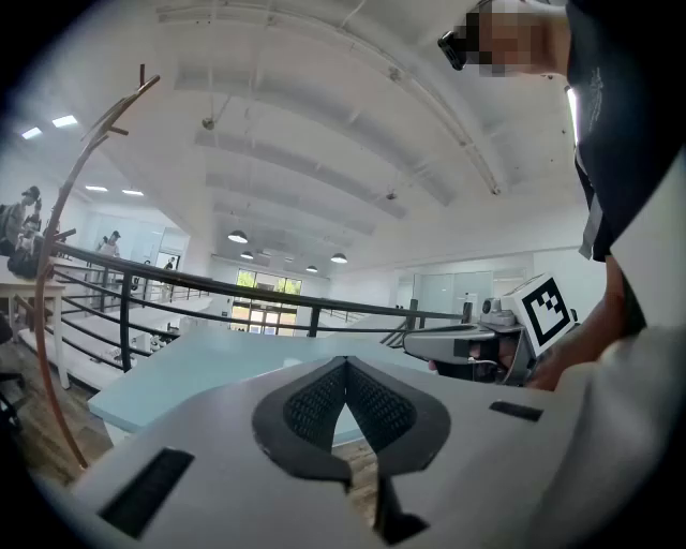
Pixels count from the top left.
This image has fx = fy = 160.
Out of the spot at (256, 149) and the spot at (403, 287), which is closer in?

the spot at (256, 149)

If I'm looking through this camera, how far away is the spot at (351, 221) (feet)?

~18 feet

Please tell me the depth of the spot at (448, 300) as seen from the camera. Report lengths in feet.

~16 feet

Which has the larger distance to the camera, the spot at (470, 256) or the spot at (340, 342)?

the spot at (470, 256)

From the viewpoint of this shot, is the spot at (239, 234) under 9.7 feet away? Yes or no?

no

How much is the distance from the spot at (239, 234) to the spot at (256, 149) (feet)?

~7 feet

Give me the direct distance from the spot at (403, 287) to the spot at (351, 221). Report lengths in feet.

~10 feet

